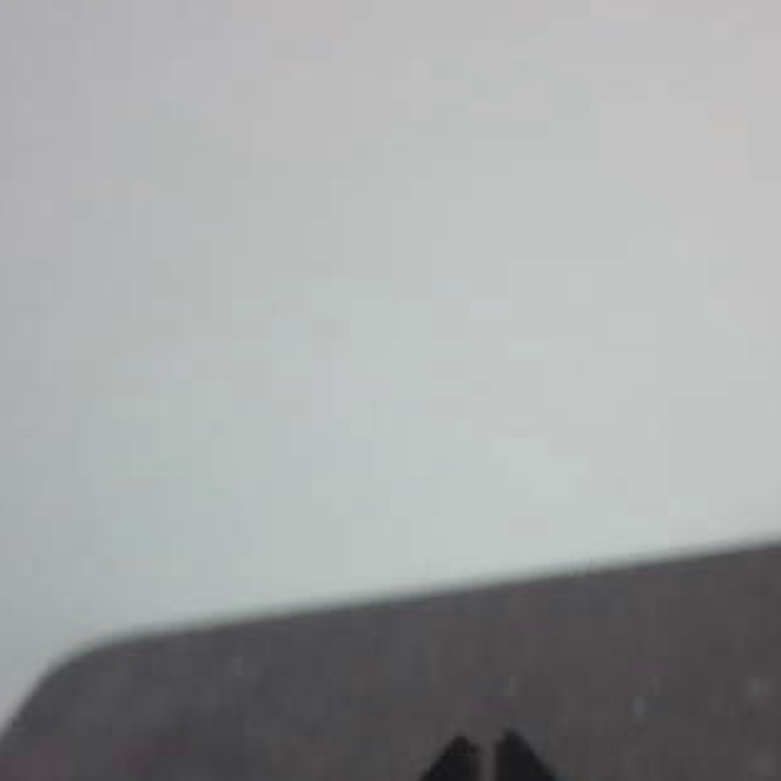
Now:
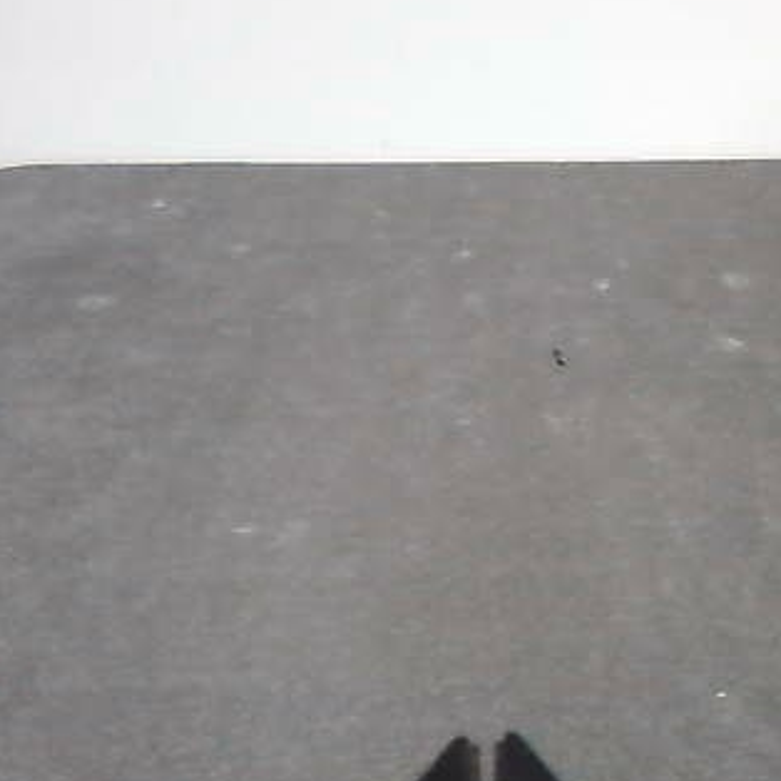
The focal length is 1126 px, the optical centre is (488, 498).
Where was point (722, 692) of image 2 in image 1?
out of view
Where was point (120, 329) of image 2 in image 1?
out of view
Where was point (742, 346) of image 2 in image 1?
[771, 765]
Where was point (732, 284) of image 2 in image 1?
[756, 691]
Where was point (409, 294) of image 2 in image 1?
hidden
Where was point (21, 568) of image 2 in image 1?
out of view
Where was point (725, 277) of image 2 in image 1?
[748, 683]
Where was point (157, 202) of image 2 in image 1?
[238, 662]
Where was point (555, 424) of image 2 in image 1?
out of view
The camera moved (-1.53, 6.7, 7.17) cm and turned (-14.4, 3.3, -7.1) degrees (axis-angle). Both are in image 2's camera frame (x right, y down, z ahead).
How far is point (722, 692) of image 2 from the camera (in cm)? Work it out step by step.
In image 1: out of view, so can't triangulate
Estimated depth ~ 30.0 cm
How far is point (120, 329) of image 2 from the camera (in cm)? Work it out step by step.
In image 1: out of view, so can't triangulate
Estimated depth ~ 48.9 cm
